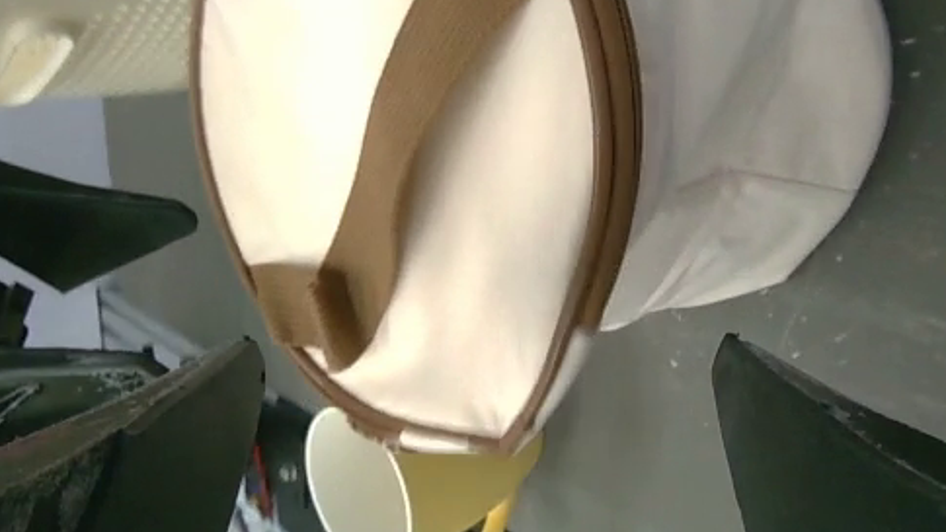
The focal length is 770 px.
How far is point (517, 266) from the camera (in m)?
0.167
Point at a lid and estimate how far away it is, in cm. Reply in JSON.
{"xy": [414, 78], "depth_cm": 17.4}
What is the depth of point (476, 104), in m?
0.166
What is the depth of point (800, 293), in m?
0.300
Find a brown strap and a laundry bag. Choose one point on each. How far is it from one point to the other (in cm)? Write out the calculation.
Brown strap: at (326, 306), depth ≈ 21.8 cm
Laundry bag: at (539, 86), depth ≈ 15.3 cm
Offset across the image ≈ 7.6 cm
Depth offset = 21.8 − 15.3 = 6.5 cm
Straight-line distance = √(offset across the image² + depth offset²) = √(7.6² + 6.5²) = 10.0 cm
